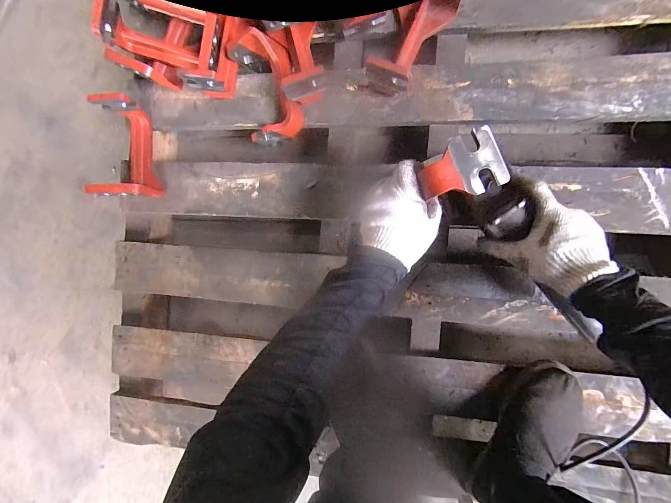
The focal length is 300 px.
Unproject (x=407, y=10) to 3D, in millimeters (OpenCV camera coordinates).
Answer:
(119, -400, 492)

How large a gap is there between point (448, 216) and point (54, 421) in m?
1.09

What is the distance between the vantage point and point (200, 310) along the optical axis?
68.6 centimetres

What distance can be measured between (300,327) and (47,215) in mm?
888

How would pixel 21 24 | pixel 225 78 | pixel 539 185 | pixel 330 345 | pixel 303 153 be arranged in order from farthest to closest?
1. pixel 21 24
2. pixel 303 153
3. pixel 225 78
4. pixel 539 185
5. pixel 330 345

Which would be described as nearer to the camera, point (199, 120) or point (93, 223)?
point (199, 120)

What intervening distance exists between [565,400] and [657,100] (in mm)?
466

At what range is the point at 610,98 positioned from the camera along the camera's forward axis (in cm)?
45.3

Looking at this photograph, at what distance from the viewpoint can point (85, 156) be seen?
2.326ft

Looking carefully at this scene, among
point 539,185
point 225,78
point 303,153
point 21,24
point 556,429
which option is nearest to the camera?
point 539,185

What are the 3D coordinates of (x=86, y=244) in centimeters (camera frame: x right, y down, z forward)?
(-60.0, -1.7, 71.2)

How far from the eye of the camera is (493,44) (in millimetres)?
581

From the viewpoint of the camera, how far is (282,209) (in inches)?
21.20

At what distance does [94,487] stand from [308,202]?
0.92 meters

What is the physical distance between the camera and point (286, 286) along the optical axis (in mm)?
539

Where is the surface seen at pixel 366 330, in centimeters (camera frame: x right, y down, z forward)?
(5.6, 14.1, 53.0)

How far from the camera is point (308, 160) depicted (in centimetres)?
64.2

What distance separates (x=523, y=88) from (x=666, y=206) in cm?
27.6

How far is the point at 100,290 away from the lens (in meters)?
0.73

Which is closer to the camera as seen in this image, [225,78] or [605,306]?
[605,306]

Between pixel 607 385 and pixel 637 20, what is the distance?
0.56 meters

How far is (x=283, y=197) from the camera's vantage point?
0.54 meters

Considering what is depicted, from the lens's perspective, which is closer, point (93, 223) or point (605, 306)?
point (605, 306)
